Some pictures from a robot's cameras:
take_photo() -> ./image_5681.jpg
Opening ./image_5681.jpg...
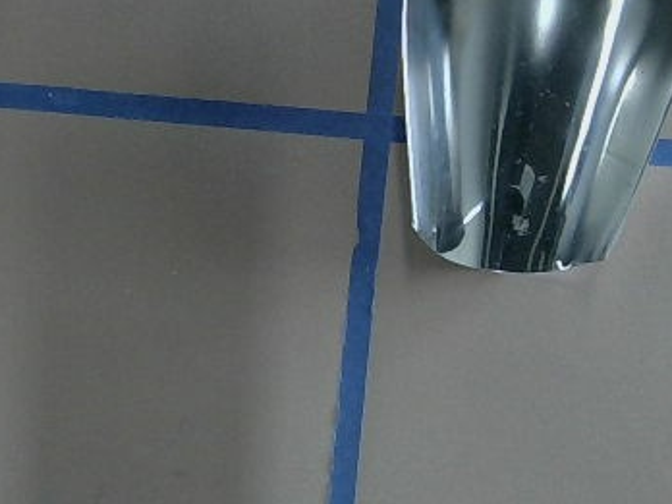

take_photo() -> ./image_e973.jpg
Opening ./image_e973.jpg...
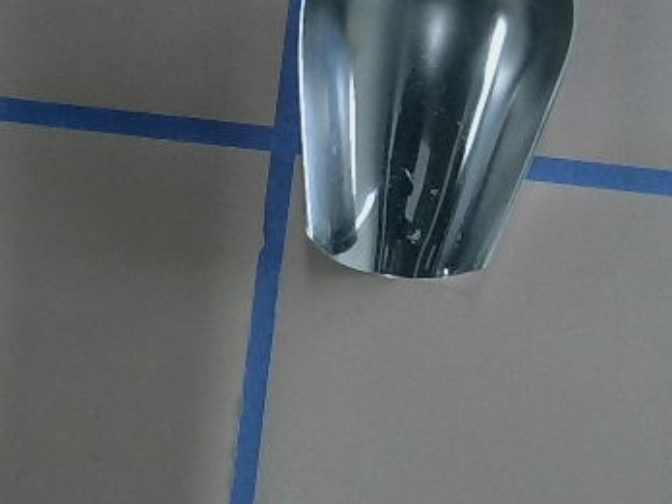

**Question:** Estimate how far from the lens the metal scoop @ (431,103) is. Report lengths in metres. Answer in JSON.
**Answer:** {"result_m": 0.325}

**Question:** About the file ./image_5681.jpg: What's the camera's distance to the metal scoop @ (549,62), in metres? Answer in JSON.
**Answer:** {"result_m": 0.300}

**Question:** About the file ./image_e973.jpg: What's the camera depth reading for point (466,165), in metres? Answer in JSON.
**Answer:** {"result_m": 0.329}

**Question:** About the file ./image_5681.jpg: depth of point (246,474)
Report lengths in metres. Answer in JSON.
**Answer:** {"result_m": 0.346}

